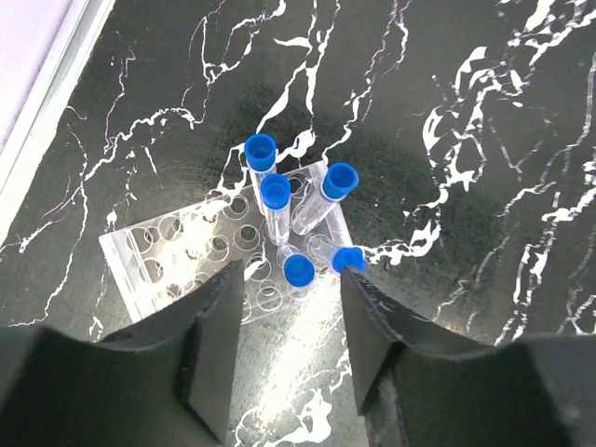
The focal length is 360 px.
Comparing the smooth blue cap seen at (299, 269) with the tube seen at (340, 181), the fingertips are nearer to the smooth blue cap.
